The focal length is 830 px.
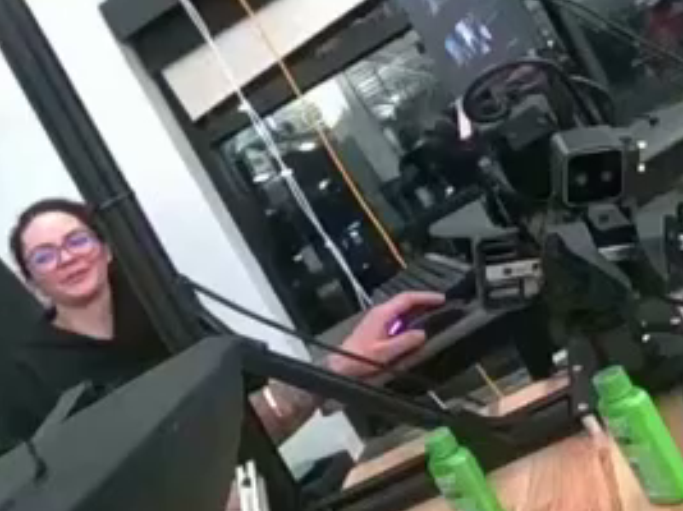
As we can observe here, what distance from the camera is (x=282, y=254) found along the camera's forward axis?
12.148ft

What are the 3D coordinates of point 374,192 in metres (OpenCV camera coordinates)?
(0.153, -0.276, 3.645)

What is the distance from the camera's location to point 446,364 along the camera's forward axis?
3.665 ft

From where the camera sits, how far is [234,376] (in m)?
0.103

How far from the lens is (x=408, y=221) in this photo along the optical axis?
11.951 feet

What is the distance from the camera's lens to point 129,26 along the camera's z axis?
12.087 ft

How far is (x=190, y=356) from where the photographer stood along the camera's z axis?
100 millimetres

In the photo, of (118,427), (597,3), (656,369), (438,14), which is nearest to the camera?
(118,427)

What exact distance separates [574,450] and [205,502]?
0.670 meters

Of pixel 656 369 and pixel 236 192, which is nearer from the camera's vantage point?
pixel 656 369

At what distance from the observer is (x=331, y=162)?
3662mm

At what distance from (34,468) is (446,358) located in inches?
41.81

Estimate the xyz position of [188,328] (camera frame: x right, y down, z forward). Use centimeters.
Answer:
(-14.3, 6.8, 80.1)

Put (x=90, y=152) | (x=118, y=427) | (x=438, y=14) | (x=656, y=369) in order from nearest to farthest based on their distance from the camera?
(x=118, y=427)
(x=656, y=369)
(x=90, y=152)
(x=438, y=14)

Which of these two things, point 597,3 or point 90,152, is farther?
point 597,3

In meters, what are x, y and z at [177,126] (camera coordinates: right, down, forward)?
(-0.709, -0.569, 3.691)

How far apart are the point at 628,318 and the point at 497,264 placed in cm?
19.6

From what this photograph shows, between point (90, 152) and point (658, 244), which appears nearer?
point (658, 244)

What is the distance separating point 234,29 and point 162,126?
20.72 inches

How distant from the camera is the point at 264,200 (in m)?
3.693

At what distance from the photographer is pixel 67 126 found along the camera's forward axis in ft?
2.548

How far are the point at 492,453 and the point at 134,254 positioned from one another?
1.247 ft

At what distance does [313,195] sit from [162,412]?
3.607 metres
